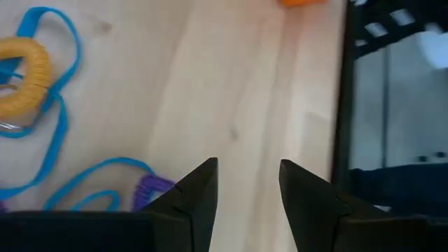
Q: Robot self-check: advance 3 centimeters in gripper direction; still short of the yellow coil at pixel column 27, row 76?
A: no
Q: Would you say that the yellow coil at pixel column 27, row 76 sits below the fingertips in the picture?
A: no
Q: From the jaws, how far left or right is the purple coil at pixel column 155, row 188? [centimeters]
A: 5.4 left
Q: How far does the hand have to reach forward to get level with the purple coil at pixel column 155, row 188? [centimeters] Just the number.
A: 2.4
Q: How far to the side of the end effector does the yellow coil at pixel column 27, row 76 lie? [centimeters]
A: 10.7 left
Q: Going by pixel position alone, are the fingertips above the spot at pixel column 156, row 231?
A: yes
